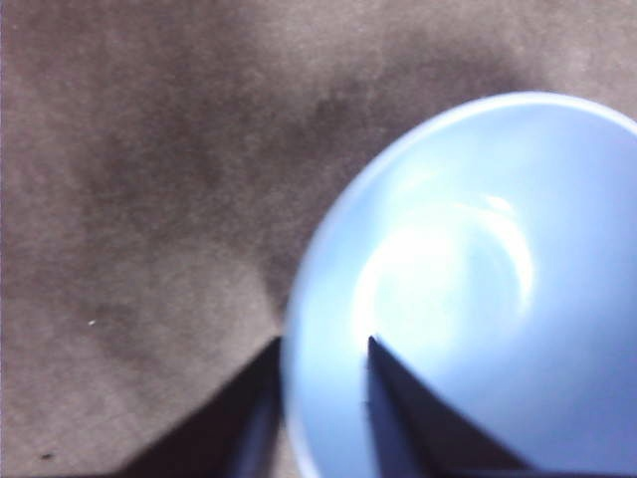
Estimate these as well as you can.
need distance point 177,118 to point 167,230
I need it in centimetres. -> 3.7 centimetres
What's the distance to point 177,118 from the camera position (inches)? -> 5.8 inches
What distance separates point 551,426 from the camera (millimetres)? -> 157 millimetres
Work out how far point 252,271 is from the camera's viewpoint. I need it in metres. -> 0.159 metres
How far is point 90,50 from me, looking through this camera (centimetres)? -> 14.0 centimetres
